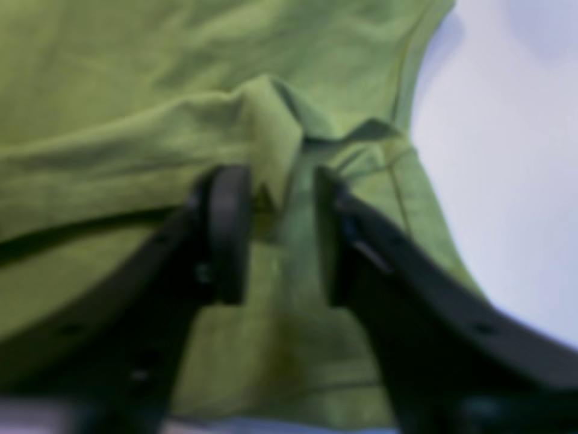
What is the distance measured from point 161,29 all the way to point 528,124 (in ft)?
0.625

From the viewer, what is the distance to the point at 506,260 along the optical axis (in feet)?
0.547

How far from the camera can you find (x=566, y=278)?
0.168 meters

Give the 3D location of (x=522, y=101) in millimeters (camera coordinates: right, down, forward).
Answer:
(125, -62, 179)

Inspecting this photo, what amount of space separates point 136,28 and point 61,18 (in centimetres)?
3.3

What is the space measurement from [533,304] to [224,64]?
0.615 ft

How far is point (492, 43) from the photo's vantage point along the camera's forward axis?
0.598 ft

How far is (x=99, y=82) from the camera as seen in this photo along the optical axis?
0.142m

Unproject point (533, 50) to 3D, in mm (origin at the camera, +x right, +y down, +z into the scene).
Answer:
(134, -91, 183)

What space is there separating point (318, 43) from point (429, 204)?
89mm

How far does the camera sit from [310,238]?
138mm

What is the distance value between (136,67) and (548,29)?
0.720 feet

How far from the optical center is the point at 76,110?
0.139 m

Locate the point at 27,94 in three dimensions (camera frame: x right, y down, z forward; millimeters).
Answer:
(-113, -53, 138)

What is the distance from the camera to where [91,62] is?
0.143 meters

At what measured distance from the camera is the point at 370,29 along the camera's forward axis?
0.154 meters

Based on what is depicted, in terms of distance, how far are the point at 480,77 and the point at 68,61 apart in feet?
0.668

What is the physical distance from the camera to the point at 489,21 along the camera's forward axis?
0.183 meters
